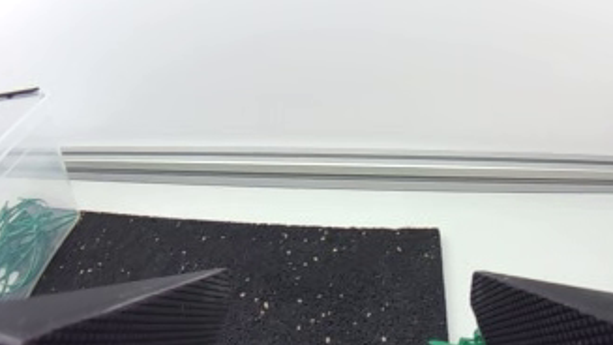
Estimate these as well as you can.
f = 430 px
which one is more distant the surface at (36, 263) or the surface at (212, 180)
Reply in plain English.

Of the pair the surface at (36, 263) and the surface at (212, 180), the one farther out is the surface at (212, 180).

which one is more distant the surface at (387, 32) or the surface at (201, 85)
Reply in plain English.

Of the pair the surface at (387, 32) and the surface at (201, 85), the one farther out is the surface at (201, 85).

which one is more distant the surface at (583, 239) or the surface at (224, 111)
Reply in plain English.

Of the pair the surface at (583, 239) and the surface at (224, 111), the one farther out is the surface at (224, 111).

What's the distance to the surface at (289, 83) from the camera position? A rough figure will do. Reply in plain English.

In this image, the depth of the surface at (289, 83) is roughly 521 mm.

